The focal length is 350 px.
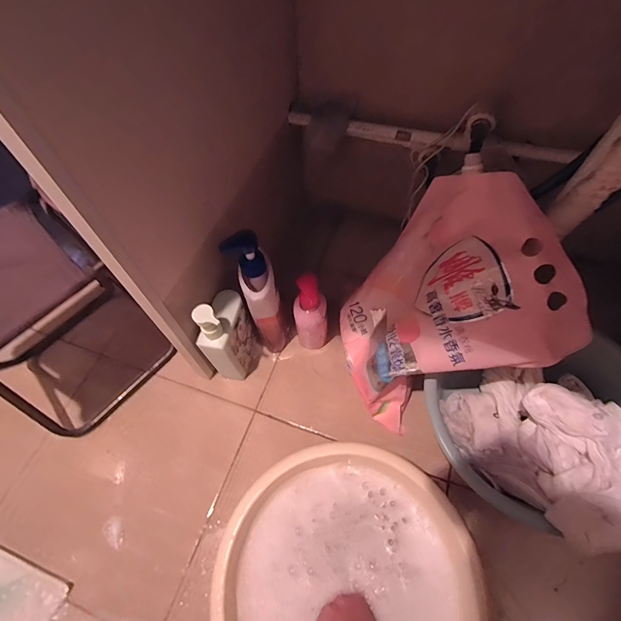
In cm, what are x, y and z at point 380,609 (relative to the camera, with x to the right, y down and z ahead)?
(8.2, 34.9, 41.4)

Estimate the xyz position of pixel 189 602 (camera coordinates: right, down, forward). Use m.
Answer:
(-0.162, 0.391, 0.474)

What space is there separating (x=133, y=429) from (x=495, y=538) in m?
0.583

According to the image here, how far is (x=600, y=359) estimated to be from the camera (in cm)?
53.2

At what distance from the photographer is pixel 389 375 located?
0.494 metres

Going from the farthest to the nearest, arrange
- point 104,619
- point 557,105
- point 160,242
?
1. point 557,105
2. point 104,619
3. point 160,242

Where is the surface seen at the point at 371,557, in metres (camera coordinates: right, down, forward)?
(0.076, 0.311, 0.445)

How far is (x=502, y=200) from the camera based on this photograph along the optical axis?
1.415 feet

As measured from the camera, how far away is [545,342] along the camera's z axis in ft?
1.416

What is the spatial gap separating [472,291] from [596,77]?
34.3cm

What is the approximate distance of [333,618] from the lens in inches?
15.65

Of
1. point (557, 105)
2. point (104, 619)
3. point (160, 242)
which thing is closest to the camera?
point (160, 242)

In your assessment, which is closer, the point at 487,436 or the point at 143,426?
the point at 487,436

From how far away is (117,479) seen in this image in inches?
21.98

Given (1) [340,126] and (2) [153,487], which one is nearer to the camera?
(2) [153,487]

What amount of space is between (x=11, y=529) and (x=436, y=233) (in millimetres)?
764

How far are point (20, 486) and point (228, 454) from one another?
1.041ft

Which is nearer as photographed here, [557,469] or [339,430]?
[557,469]

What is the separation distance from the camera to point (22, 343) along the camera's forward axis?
680mm

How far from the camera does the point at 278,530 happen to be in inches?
17.96

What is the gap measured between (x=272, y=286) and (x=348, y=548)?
36.4cm

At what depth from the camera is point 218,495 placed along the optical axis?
1.787 ft

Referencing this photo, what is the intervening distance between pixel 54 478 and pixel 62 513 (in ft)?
0.186
